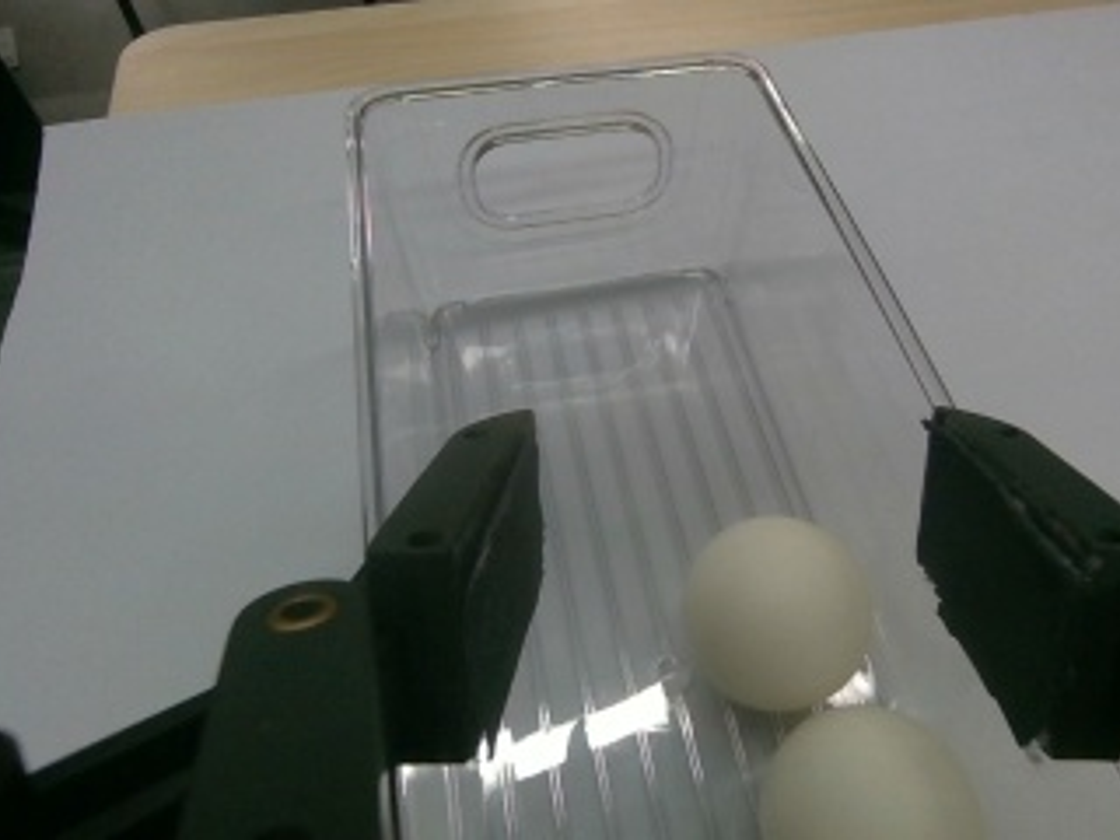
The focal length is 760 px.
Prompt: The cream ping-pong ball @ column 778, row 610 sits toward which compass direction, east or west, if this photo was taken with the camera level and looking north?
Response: east

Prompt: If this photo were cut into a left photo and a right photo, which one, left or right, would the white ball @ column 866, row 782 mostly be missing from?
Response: left

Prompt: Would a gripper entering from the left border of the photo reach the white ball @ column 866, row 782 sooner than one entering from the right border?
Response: no

